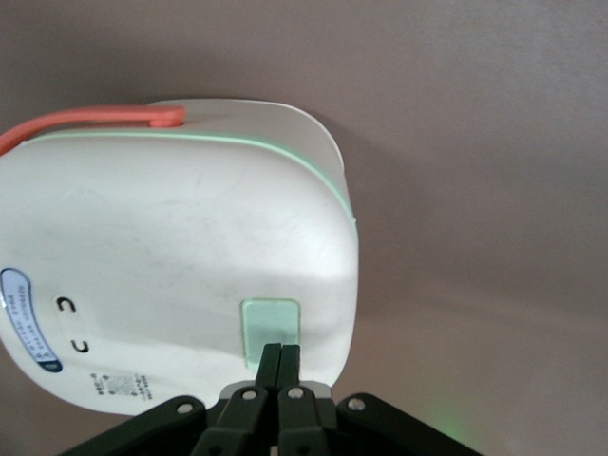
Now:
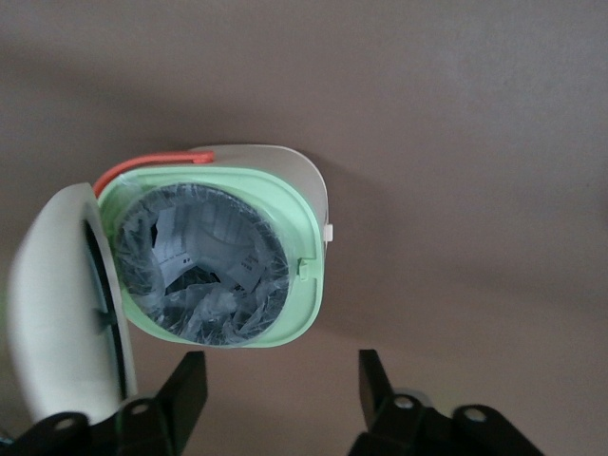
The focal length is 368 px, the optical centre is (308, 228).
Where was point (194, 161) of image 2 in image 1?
[151, 124]
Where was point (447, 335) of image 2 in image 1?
[473, 342]
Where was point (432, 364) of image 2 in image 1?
[452, 372]
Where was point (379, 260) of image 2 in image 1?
[400, 255]
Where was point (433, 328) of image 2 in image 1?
[458, 333]
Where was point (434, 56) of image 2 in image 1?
out of view
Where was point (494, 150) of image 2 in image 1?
[565, 118]
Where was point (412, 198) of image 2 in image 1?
[450, 178]
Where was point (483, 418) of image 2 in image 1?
on the gripper
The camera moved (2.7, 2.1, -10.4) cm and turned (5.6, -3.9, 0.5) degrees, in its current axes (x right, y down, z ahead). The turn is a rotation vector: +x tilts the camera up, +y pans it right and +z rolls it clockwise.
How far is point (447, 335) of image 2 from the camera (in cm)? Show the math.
Same point in image 1: (473, 342)
Lens distortion: small
Corrected for the turn = (473, 342) rotated by (-5.6, 3.9, -0.5) degrees = (512, 386)
Parallax in x = 512 − 447 = 65 px
Pixels from centre = 512 − 308 = 204 px
Depth = (focal length × move right − pixels from centre × move ahead) ÷ parallax = (368 × 2.7 − 204 × (-10.4)) ÷ 65 = (993.6 − (-2121.6)) ÷ 65 = 3115.2 ÷ 65 = 47.9 cm
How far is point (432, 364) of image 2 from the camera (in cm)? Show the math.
Same point in image 1: (452, 372)
Lens distortion: small
Corrected for the turn = (452, 372) rotated by (-5.6, 3.9, -0.5) degrees = (491, 419)
Parallax in x = 491 − 432 = 59 px
Pixels from centre = 491 − 308 = 183 px
Depth = (focal length × move right − pixels from centre × move ahead) ÷ parallax = (368 × 2.7 − 183 × (-10.4)) ÷ 59 = (993.6 − (-1903.2)) ÷ 59 = 2896.8 ÷ 59 = 49.1 cm
